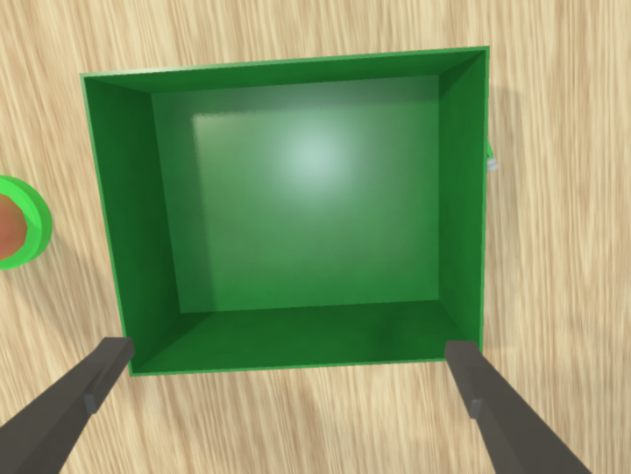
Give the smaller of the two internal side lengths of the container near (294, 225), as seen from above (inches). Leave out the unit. 8.4
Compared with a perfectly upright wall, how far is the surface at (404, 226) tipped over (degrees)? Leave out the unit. 90
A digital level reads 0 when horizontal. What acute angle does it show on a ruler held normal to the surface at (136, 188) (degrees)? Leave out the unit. 0
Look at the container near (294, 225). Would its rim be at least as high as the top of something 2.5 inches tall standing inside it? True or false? true
